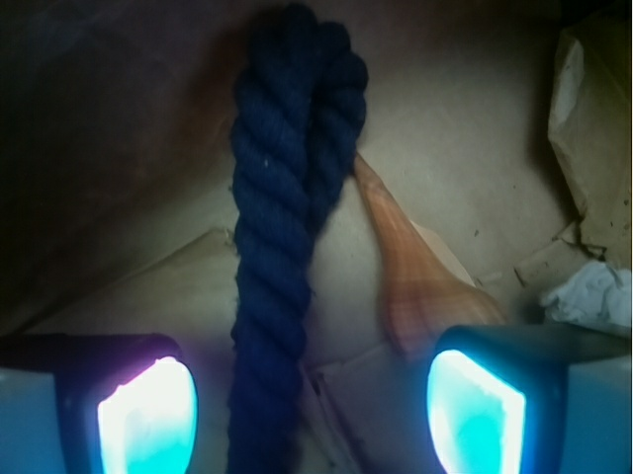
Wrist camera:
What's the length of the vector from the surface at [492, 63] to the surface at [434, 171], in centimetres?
4.3 centimetres
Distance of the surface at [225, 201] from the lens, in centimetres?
10.1 centimetres
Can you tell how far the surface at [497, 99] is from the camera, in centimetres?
10.6 centimetres
